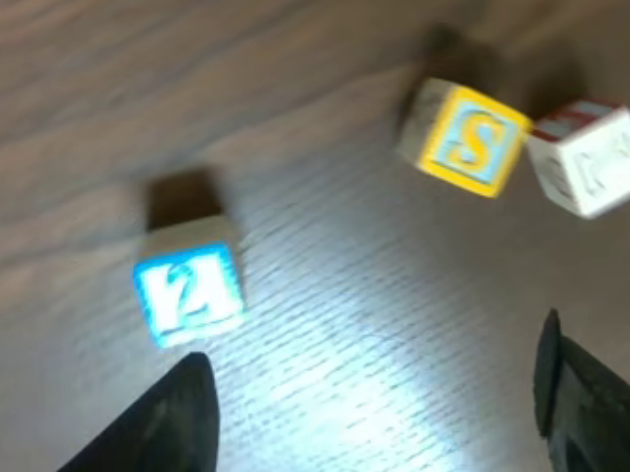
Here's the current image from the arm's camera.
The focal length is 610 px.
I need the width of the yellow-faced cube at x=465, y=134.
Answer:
Roughly 4 centimeters.
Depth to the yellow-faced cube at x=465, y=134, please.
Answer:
Close to 20 centimeters.
